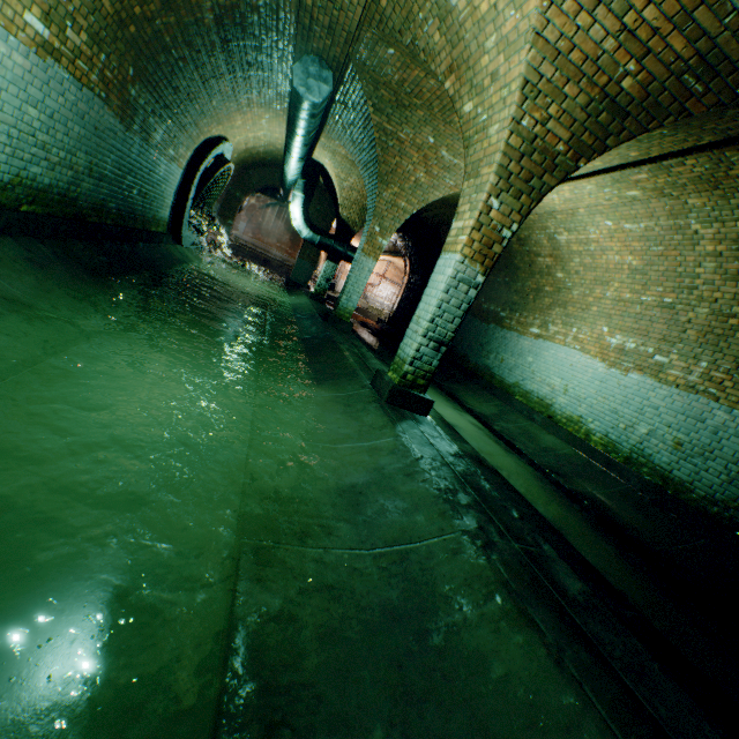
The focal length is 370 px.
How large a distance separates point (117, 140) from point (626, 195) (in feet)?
26.9

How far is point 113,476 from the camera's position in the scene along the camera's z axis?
2123 mm

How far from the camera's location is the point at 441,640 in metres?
1.67

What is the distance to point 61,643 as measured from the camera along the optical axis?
1298mm

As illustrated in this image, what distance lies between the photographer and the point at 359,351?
7.11 metres

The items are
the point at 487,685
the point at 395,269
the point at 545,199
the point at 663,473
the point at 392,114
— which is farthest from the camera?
the point at 395,269

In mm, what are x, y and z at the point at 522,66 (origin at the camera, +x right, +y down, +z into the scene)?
(1366, -2706, 3299)

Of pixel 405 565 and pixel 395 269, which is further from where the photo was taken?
pixel 395 269

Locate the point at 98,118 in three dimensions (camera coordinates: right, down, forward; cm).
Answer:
(-372, -345, 508)

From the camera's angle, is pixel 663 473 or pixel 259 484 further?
pixel 663 473

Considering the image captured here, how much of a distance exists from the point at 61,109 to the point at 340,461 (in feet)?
17.1

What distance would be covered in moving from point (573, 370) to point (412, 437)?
6.32 meters

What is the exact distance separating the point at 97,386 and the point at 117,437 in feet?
2.42

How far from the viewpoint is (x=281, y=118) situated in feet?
33.0

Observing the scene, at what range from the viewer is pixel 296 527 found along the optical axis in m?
2.18

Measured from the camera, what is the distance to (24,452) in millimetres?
2008

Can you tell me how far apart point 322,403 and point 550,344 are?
23.4 feet

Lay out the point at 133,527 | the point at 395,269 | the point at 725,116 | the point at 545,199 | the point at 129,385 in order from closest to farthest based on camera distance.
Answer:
the point at 133,527
the point at 129,385
the point at 725,116
the point at 545,199
the point at 395,269

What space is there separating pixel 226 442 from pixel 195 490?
0.69m

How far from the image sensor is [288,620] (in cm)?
160

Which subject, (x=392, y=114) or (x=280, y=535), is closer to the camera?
(x=280, y=535)

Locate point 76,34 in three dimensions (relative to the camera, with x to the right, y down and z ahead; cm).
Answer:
(-320, -367, 404)

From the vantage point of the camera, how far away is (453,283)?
13.8 feet
